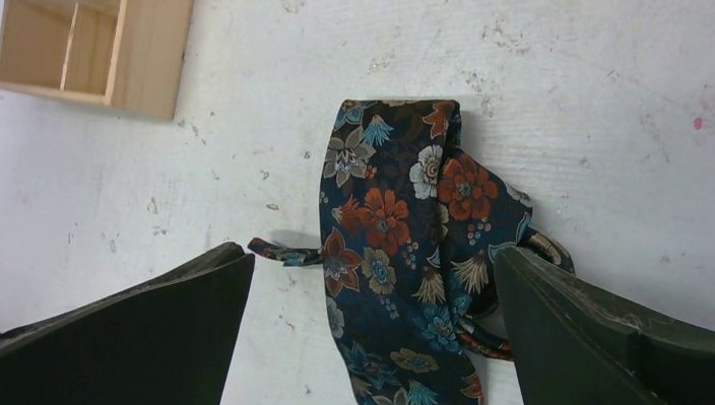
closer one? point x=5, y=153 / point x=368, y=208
Point x=368, y=208.

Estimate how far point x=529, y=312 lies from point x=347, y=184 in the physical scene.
About 13.2 cm.

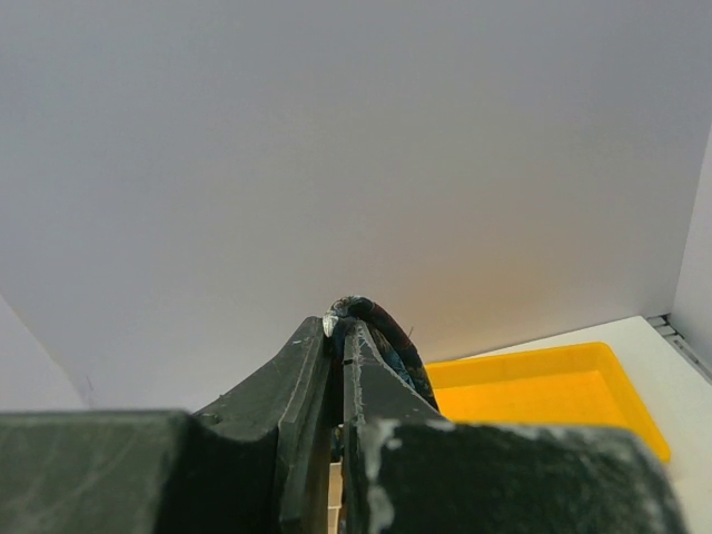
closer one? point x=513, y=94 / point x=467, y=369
Point x=513, y=94.

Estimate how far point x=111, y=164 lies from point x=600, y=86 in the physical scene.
About 72.0 cm.

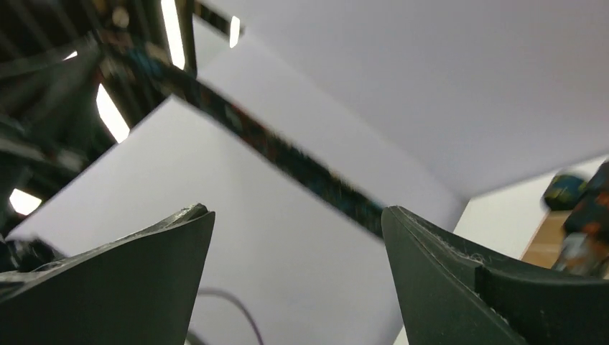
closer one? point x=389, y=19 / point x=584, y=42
Point x=584, y=42.

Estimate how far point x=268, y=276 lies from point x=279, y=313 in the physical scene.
About 9.8 cm.

